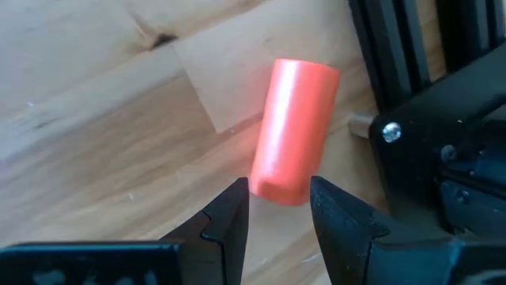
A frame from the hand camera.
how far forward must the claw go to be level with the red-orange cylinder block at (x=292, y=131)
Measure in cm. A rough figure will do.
1
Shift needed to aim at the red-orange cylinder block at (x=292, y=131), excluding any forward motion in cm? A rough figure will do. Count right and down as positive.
0, -2
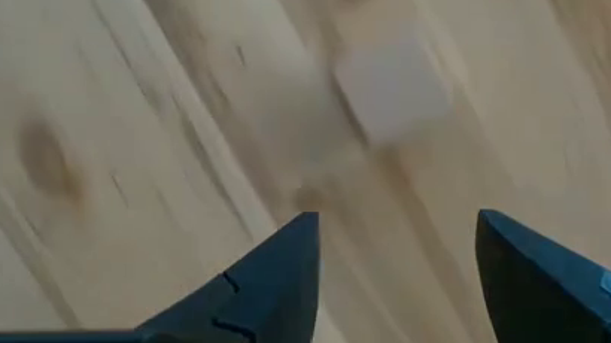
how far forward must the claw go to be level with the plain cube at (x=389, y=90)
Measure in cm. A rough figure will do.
9
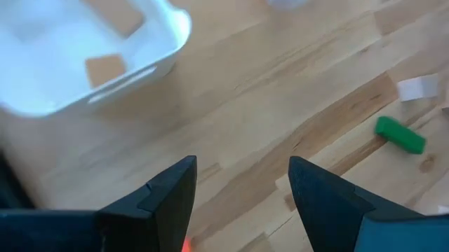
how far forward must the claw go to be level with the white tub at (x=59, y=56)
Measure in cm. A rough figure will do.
14
